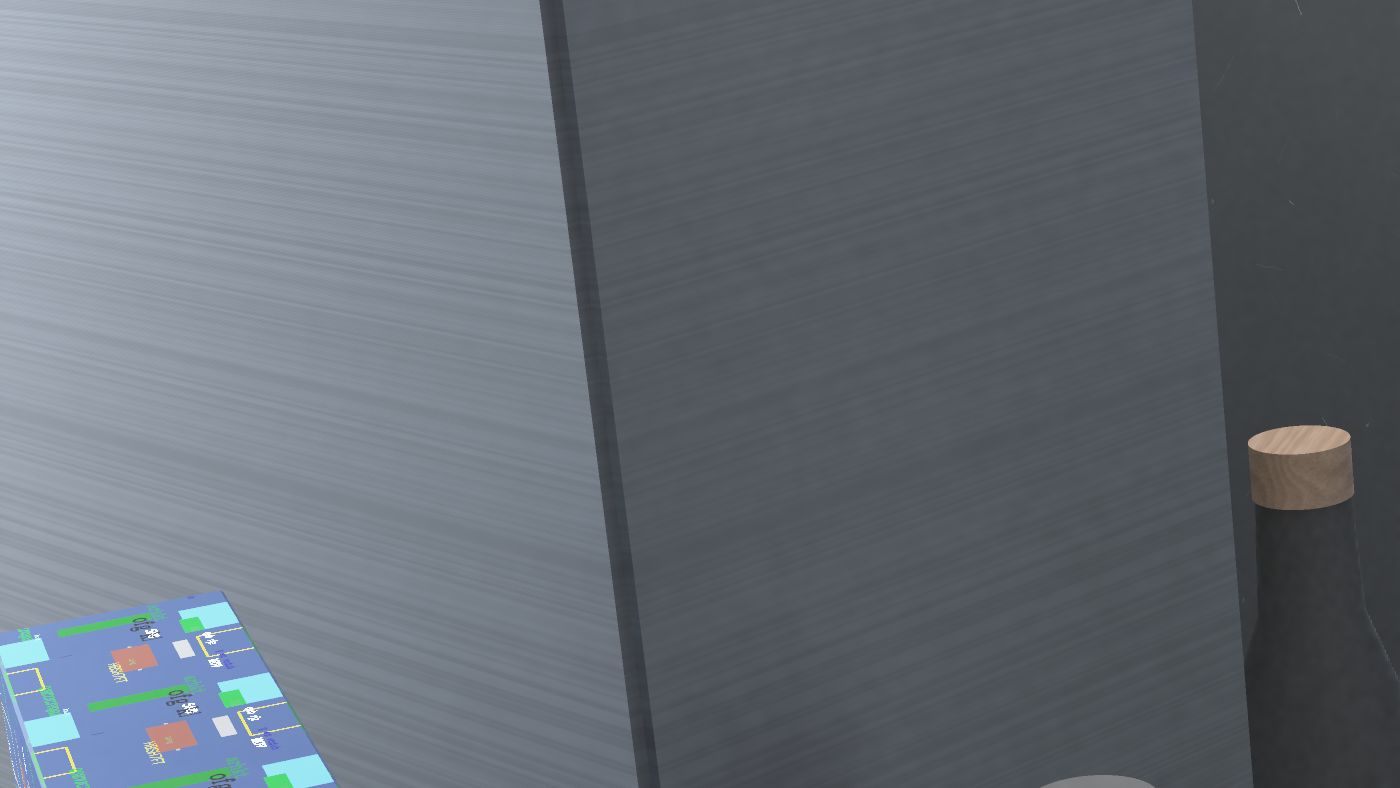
Input: Does pixel (422,251) or pixel (1342,73) sit farther from the camera?
Output: pixel (1342,73)
Input: Tell me the distance from the viewpoint to pixel (126,516). Measure in inches.
Output: about 36.2 inches
Input: In terms of distance to the camera, which is greater: pixel (1304,786) or pixel (783,253)?
Output: pixel (1304,786)
Input: How far away from the viewer does pixel (852,75) sit, in inches?
Output: about 30.4 inches
Input: Distance of pixel (303,314) from the lens, in inches?
Output: about 32.4 inches
Input: How far from pixel (126,516) is pixel (852,75), in inches?
Output: about 10.2 inches
